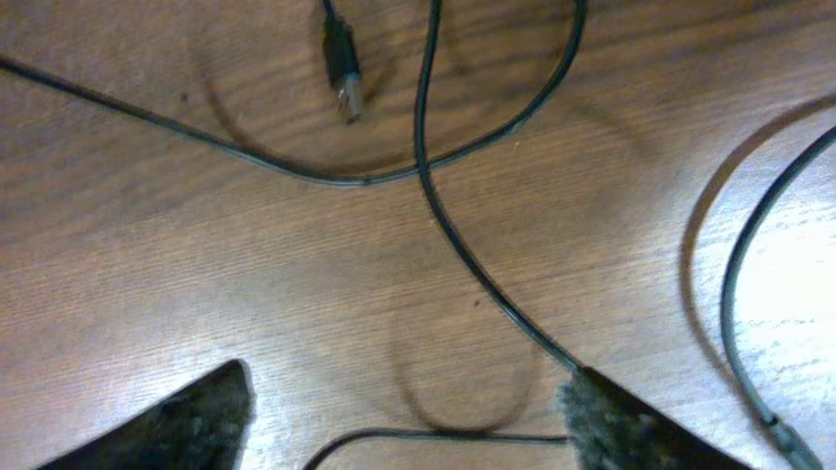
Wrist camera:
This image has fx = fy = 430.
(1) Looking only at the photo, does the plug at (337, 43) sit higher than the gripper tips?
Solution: yes
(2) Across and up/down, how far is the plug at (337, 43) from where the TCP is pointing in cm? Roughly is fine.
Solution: 3 to the left / 7 up
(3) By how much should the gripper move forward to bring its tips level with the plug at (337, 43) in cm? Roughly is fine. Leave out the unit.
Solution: 9
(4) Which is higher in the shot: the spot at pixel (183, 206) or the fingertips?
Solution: the spot at pixel (183, 206)
